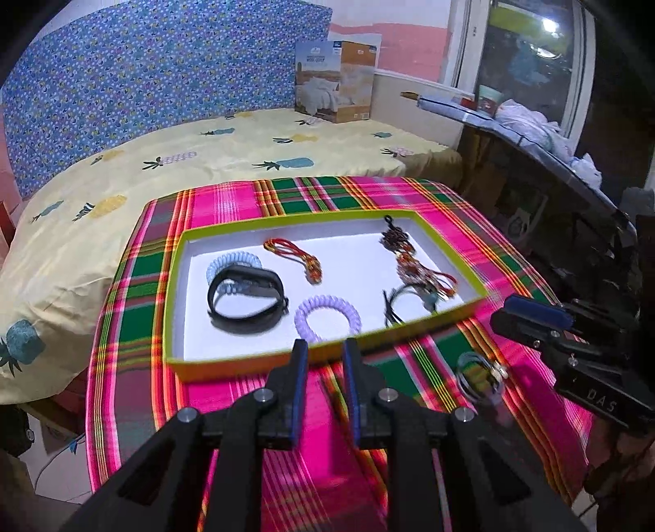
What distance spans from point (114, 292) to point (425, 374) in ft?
1.000

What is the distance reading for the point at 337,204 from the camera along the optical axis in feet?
1.161

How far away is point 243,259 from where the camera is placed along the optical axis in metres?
0.242

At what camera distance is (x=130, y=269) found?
0.217 meters

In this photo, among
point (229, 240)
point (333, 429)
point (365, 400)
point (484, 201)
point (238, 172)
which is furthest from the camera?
point (484, 201)

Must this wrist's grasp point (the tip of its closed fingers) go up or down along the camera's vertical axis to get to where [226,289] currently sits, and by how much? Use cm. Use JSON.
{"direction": "up", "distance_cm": 2.7}

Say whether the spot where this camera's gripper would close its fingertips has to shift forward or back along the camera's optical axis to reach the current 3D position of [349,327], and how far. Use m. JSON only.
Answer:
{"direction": "forward", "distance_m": 0.074}

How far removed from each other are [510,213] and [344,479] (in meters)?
1.465

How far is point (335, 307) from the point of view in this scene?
21.5 cm

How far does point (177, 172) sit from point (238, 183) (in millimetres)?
386

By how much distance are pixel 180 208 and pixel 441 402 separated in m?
0.386

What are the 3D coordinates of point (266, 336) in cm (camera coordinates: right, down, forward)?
(-4.5, 4.3, 19.0)

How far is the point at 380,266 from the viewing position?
0.870 feet

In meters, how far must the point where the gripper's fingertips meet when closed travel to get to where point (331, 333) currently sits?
0.070

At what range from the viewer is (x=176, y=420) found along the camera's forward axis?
6.0 cm

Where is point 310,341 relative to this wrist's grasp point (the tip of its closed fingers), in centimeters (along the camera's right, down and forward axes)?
(-1.0, 1.2, 5.8)

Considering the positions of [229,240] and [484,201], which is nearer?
[229,240]

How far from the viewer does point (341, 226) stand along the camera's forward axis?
28.7 cm

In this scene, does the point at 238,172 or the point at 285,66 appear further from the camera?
the point at 285,66

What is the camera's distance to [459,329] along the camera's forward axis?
0.216m

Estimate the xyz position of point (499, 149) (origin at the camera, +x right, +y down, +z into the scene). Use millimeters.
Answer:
(827, -624, 852)

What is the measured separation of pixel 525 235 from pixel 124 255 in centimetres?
156.9

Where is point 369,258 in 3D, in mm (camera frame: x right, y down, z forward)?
(50, -25, 272)

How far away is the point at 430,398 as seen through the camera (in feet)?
0.549

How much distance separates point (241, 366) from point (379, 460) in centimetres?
11.1

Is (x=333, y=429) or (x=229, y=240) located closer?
(x=333, y=429)

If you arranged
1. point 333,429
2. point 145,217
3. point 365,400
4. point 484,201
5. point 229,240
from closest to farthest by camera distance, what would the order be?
point 365,400 < point 333,429 < point 229,240 < point 145,217 < point 484,201
